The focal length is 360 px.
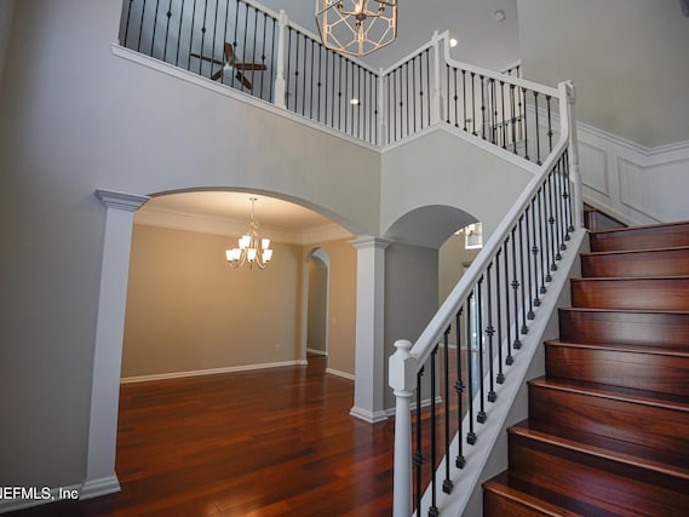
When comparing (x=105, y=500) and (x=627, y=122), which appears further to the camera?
(x=627, y=122)

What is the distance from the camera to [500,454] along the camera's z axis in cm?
169

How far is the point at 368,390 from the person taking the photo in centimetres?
424

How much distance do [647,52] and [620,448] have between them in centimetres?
415

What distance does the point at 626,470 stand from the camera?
1.43 meters

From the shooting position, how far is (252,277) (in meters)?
6.90

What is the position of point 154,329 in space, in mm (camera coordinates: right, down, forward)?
(-3080, 1153, 5702)

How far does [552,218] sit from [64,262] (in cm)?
344

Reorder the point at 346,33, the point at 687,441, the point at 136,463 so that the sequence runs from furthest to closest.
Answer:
the point at 346,33 > the point at 136,463 > the point at 687,441

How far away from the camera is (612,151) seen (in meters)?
3.90

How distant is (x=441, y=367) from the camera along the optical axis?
20.6 ft

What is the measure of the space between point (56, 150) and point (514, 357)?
3196mm

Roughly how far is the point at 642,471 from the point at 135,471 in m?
3.17

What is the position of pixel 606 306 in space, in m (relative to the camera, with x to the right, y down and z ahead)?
(1.61, 0.30, 2.29)

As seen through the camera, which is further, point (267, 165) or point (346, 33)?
point (346, 33)

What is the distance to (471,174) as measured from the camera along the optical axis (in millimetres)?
3530

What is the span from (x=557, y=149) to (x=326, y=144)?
2156 millimetres

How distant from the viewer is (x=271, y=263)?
7235 millimetres

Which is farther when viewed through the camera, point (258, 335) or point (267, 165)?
point (258, 335)

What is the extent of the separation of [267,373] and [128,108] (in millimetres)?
4899

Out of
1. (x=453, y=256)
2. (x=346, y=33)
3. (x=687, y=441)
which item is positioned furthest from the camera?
(x=453, y=256)

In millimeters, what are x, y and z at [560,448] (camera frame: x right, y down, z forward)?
(914, 809, 1566)

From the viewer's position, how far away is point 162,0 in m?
5.05
